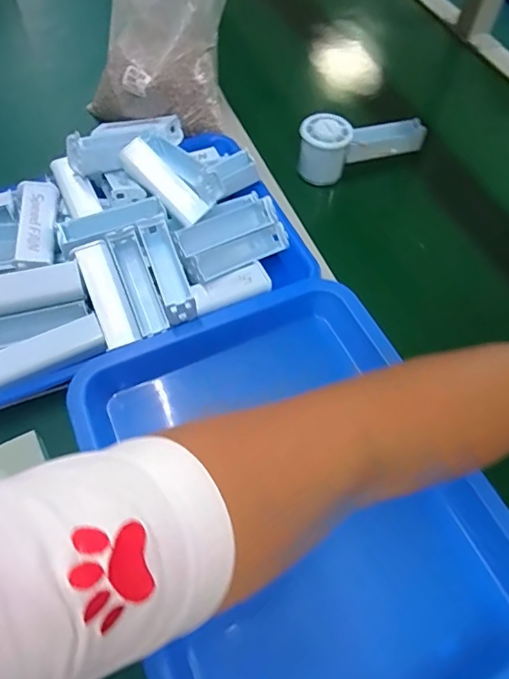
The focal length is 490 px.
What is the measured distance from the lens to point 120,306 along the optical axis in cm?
44.4

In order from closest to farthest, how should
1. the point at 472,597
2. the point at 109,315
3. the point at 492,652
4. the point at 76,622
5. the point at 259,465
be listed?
the point at 76,622 < the point at 259,465 < the point at 492,652 < the point at 472,597 < the point at 109,315

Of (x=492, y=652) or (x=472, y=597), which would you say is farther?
(x=472, y=597)

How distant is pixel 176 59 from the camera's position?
53.3 cm

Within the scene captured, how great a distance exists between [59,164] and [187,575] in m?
0.448

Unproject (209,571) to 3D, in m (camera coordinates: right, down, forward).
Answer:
(-0.017, 0.088, 0.187)

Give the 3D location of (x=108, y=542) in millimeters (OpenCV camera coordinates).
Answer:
(-49, 68, 165)

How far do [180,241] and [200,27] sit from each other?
263 millimetres

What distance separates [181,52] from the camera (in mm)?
534

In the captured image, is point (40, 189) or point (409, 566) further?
point (40, 189)

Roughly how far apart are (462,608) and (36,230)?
45.7 centimetres

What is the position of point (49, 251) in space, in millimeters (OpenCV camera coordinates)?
(-183, -78, 439)

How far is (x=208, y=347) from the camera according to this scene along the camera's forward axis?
44.0cm

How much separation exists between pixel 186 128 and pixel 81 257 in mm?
228

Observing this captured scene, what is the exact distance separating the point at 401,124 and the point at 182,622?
57.4cm

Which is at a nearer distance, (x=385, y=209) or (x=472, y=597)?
(x=472, y=597)

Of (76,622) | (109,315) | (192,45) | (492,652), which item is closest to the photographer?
(76,622)

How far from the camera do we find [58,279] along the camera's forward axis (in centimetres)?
43.0

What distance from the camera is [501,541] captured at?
0.368 metres

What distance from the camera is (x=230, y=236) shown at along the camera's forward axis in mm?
470

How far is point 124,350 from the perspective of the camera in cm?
42.1

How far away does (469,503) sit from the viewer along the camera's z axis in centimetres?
39.2

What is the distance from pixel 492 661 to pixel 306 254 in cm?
34.9
